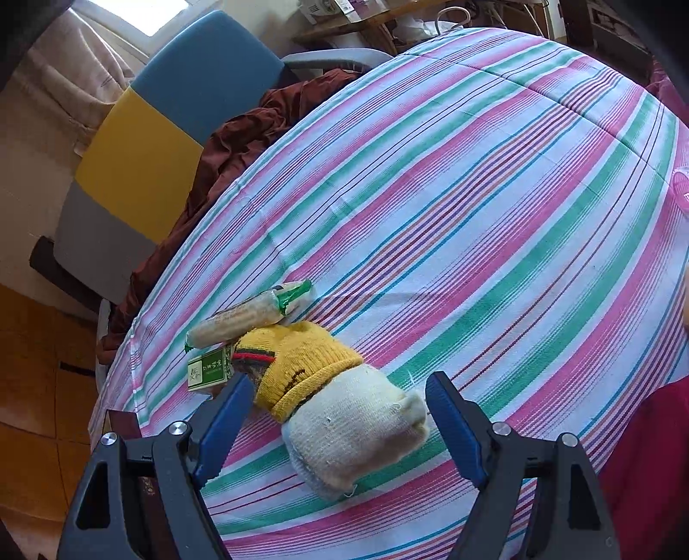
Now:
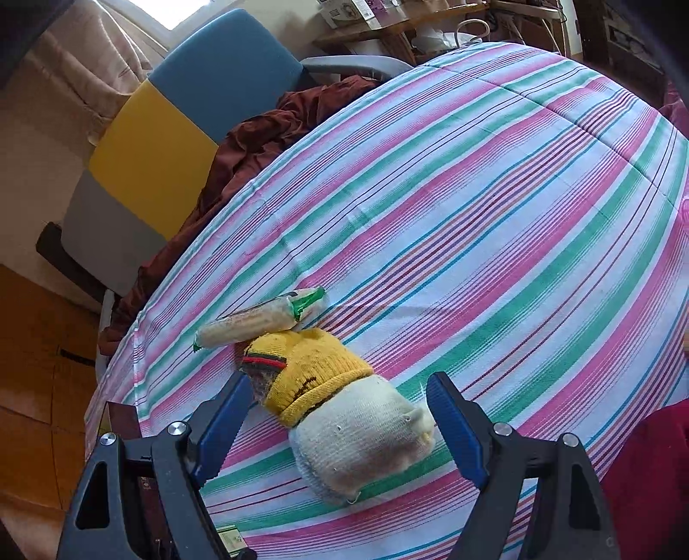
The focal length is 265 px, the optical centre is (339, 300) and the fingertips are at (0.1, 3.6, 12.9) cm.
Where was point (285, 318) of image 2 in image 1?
[270, 312]
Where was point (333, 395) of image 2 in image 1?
[323, 386]
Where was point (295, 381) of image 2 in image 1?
[284, 375]
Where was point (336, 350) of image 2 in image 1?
[325, 342]
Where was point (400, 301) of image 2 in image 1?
[386, 289]
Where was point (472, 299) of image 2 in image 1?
[460, 282]
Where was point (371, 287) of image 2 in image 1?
[357, 276]
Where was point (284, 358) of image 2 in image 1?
[272, 352]
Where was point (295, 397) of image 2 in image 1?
[285, 391]
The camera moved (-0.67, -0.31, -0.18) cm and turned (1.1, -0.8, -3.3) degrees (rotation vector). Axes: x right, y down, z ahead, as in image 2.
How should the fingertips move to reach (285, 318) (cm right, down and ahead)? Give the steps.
Same point in image 1: (270, 312)
Lens distortion: small
With the camera's turn undone = (270, 312) rotated by (-1.1, 0.8, 3.3) degrees = (273, 313)
Parallax in x = 273 − 285 = -12 px
Pixels from centre = 273 − 339 = -66 px
Depth = (focal length × move right − pixels from centre × move ahead) / parallax = (265 × (-0.67) − (-66) × (-0.18)) / (-12) = (-177.55 − 11.88) / (-12) = -189.43 / (-12) = 15.8 cm
Right of the camera = (x − centre x) × depth / focal length = (285 − 339) × 15.8 / 265 = -3.2 cm
Down from the camera = (y − centre y) × depth / focal length = (318 − 300) × 15.8 / 265 = 1.1 cm
Offset = (right, down, depth) − fingertips = (-3.2, 1.1, 15.8) − (0.1, 3.6, 12.9) = (-3.3, -2.5, 2.9) cm
Between the fingers? no
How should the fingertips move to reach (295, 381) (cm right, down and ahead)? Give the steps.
Same point in image 1: (284, 375)
Lens distortion: too large to triangulate
Estimated depth ≈ 14.5 cm
Right of the camera ≈ -2.5 cm
Down from the camera ≈ 4.6 cm
Offset = (right, down, depth) − fingertips = (-2.5, 4.6, 14.5) − (0.1, 3.6, 12.9) = (-2.6, 1.0, 1.6) cm
Between the fingers? maybe
